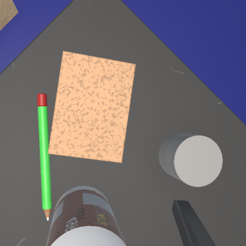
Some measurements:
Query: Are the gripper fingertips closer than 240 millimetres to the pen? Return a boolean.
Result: true
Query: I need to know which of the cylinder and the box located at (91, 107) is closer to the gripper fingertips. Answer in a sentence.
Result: For the cylinder versus the box, the item nearer the tool tip is the box.
